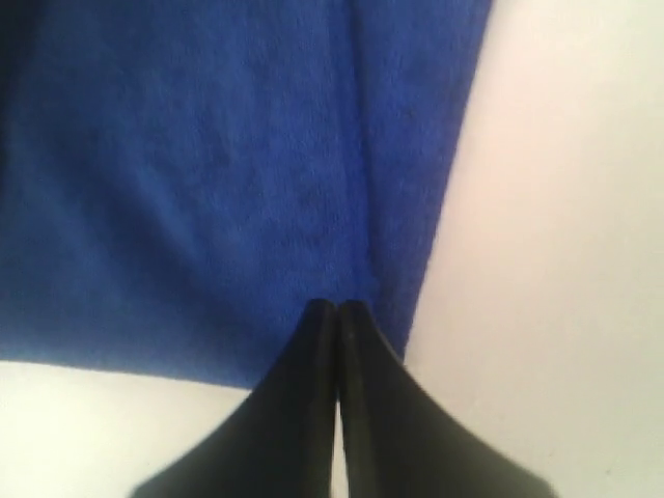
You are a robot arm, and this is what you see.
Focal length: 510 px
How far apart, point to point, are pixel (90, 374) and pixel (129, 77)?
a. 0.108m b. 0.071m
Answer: a.
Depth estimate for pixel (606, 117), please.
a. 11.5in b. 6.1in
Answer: b.
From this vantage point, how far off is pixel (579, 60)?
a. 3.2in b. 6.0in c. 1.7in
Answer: b.
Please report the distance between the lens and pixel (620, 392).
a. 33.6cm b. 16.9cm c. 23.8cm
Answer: b.
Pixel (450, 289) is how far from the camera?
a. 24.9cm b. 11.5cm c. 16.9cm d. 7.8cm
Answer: c.
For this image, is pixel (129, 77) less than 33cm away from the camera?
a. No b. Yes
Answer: b.
